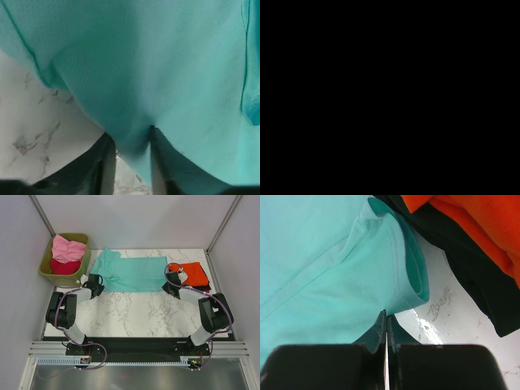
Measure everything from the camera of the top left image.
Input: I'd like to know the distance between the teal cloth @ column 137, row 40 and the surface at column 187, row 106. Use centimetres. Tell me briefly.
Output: Somewhere around 5.5 cm.
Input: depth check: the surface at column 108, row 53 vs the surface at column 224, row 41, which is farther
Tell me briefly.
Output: It's the surface at column 224, row 41.
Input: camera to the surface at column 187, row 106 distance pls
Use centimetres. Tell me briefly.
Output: Roughly 15.8 cm.
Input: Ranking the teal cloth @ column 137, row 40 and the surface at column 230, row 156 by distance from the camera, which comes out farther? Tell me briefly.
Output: The surface at column 230, row 156, by depth.
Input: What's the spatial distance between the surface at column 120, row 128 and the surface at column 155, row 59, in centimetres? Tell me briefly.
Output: Just about 4.0 cm.
